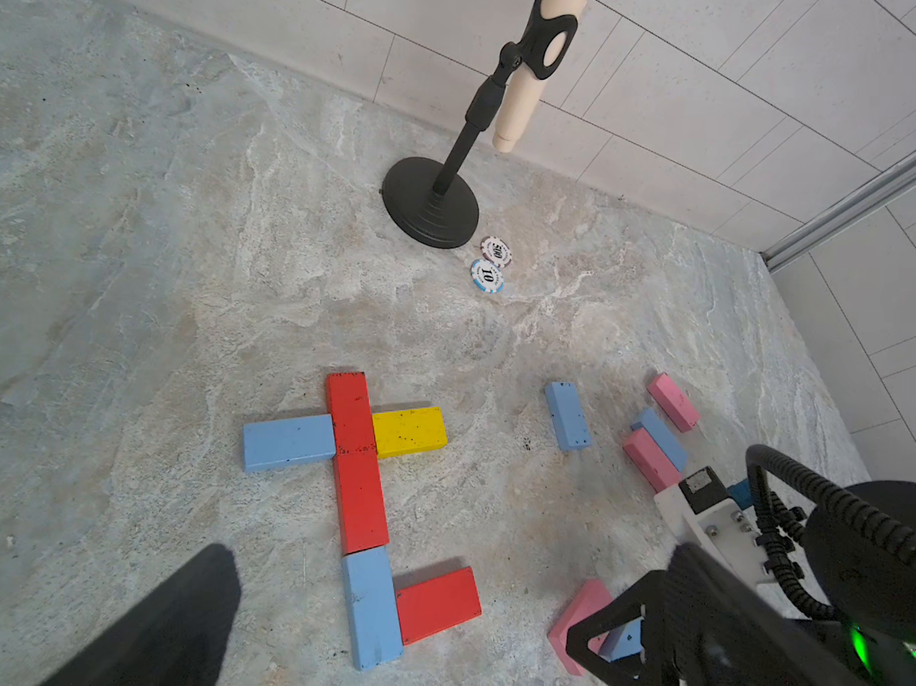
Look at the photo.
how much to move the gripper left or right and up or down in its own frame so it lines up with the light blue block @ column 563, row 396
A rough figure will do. You'd move 11 cm right and 19 cm down.
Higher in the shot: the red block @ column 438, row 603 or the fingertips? In the shot, the fingertips appear higher than the red block @ column 438, row 603.
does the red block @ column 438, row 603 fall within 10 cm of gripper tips No.
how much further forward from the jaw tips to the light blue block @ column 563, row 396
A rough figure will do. It's 29 cm.
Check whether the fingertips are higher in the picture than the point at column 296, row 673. Yes.
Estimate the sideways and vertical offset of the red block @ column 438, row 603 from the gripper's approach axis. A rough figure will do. Go 1 cm left and 22 cm down.
